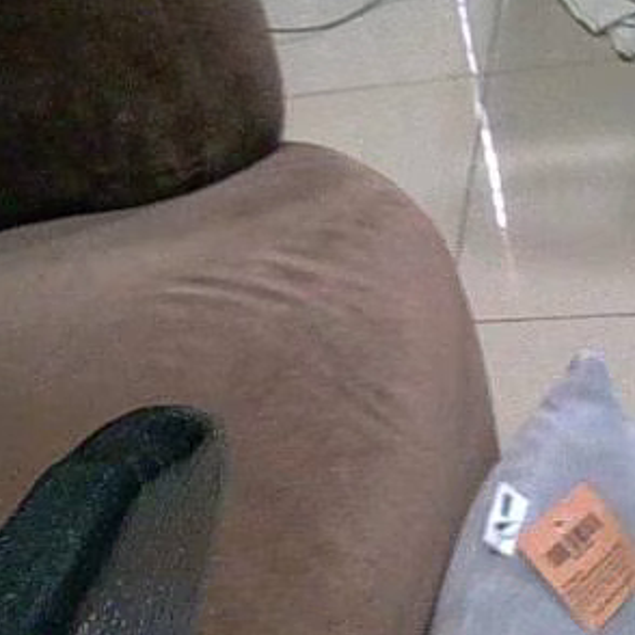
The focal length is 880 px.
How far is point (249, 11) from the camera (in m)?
0.592
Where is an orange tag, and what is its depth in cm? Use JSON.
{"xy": [577, 545], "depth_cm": 36.3}
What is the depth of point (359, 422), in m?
0.432
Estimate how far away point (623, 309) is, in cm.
98.4
